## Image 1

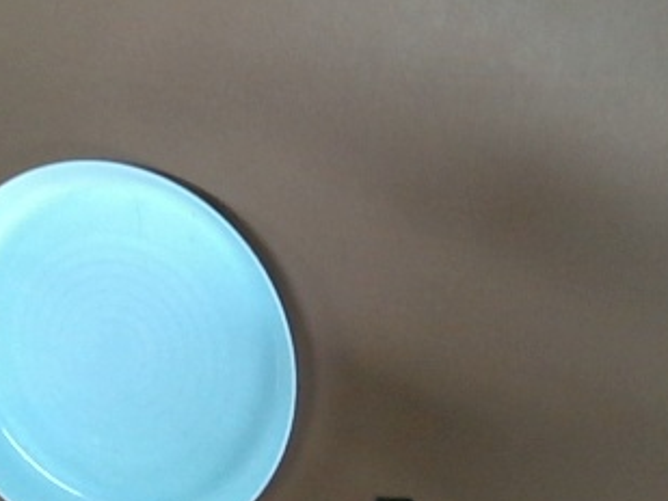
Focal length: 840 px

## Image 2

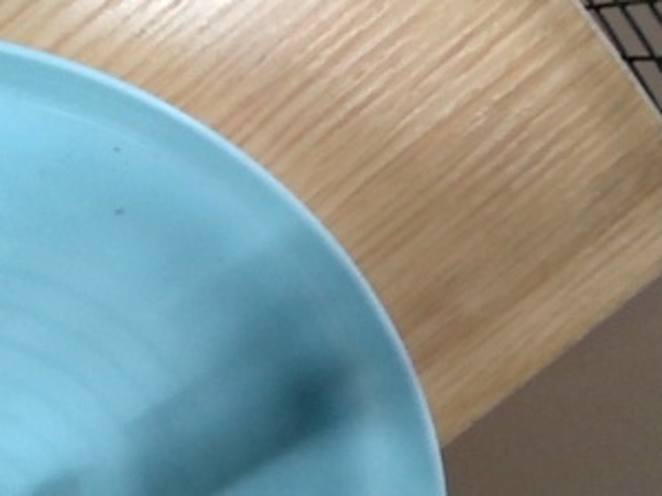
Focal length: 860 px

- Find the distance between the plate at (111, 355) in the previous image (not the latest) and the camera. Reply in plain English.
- Depth: 384mm.
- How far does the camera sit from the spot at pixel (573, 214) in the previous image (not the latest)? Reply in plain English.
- Around 334mm.
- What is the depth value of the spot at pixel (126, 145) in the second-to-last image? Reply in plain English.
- 366mm from the camera.
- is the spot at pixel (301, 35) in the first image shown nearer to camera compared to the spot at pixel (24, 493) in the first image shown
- yep
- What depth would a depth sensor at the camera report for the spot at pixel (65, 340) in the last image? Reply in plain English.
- Close to 158mm.
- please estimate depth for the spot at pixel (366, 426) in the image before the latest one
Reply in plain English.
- 368mm, roughly.
